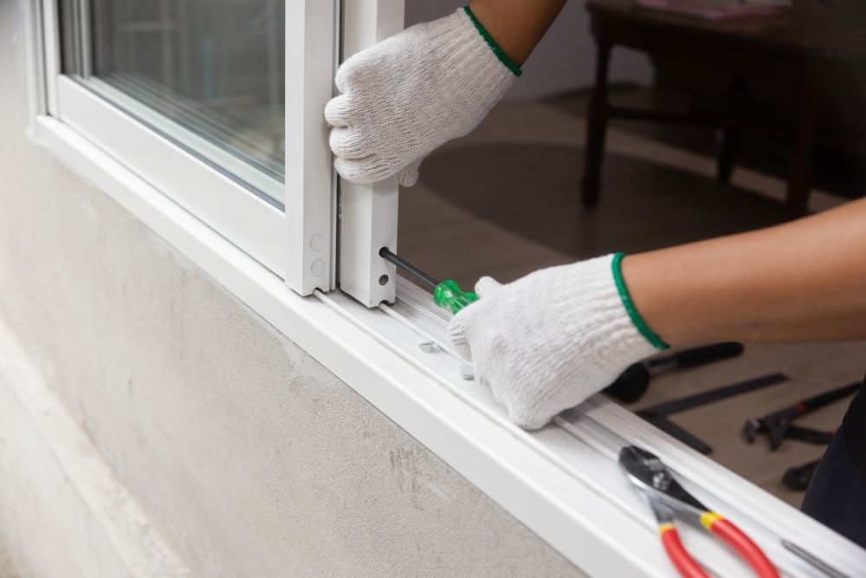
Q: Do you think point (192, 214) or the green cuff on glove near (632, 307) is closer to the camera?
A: the green cuff on glove near (632, 307)
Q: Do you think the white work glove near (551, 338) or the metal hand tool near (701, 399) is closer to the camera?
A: the white work glove
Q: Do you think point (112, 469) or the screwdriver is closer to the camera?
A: the screwdriver
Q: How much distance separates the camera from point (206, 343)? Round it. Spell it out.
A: one hundred seventy-three centimetres
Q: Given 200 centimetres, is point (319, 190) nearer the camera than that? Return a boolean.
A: true
